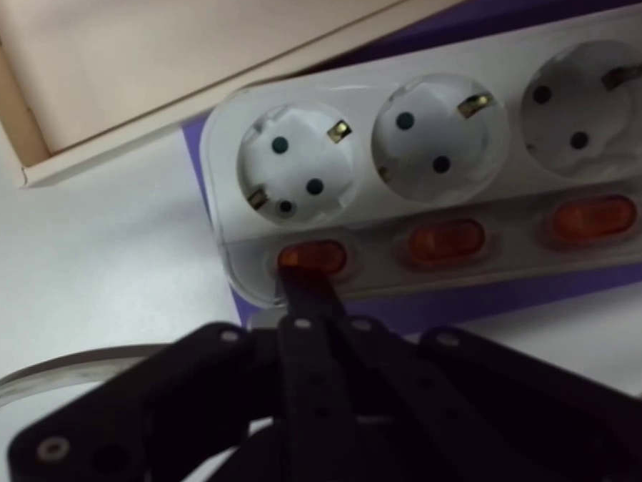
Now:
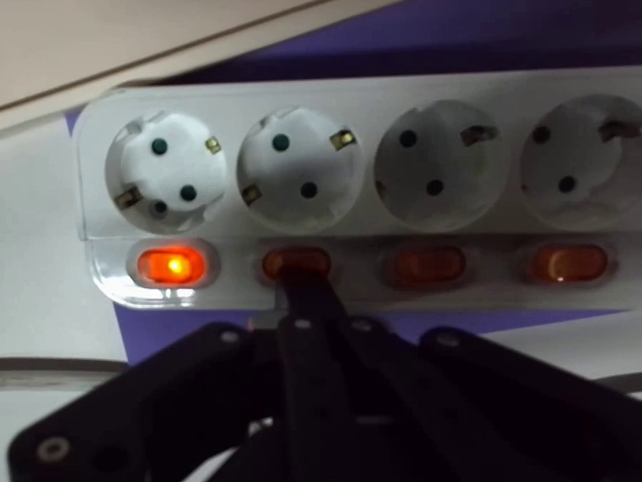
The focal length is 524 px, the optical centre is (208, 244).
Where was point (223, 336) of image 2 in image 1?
on the gripper
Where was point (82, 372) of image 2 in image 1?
hidden
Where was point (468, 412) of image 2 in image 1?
on the gripper
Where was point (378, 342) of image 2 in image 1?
on the gripper
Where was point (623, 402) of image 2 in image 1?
on the gripper
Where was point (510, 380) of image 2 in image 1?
on the gripper
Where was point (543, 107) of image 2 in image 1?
out of view
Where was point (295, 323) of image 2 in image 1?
on the gripper
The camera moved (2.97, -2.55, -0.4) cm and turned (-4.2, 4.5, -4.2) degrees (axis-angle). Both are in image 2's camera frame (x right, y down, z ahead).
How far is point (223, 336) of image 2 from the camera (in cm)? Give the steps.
Same point in image 1: it moves with the camera, so can't triangulate
Depth ~ 11.9 cm
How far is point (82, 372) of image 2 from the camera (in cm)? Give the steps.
Same point in image 1: hidden, so can't triangulate
Depth ~ 22.5 cm
